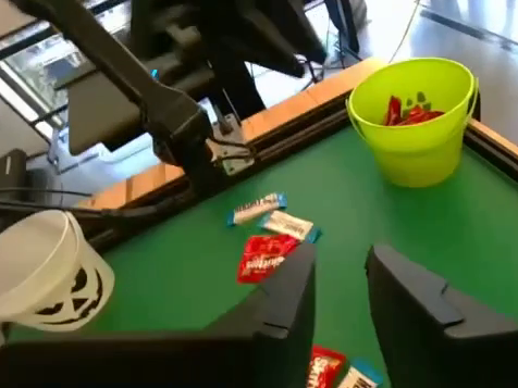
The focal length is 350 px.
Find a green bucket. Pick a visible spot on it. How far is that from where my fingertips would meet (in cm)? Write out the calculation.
Where the fingertips would meet: at (345, 256), depth ≈ 10.9 cm
Green bucket: at (417, 150), depth ≈ 40.6 cm
Forward = object depth - fingertip depth = 40.6 - 10.9 = 29.7 cm
Right of the fingertips ≈ 11.1 cm
Down from the fingertips ≈ -7.1 cm
Straight-line distance = √(forward² + right² + down²) = √(29.7² + 11.1² + (-7.1)²) = 32.5 cm
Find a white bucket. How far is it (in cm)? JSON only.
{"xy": [35, 283], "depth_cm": 41.1}
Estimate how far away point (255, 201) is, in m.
0.54
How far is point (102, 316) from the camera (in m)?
0.48
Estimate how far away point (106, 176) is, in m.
2.40
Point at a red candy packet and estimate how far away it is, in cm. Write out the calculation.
Pixel: (269, 248)
Opposite edges: (237, 281), (279, 235)
Size in pixels = √((279 - 237)² + (281 - 235)²) = 62 px
Real size ≈ 8.0 cm
Depth = focal length · real size / size in pixels = 350 · 8.0 / 62 = 45.2 cm
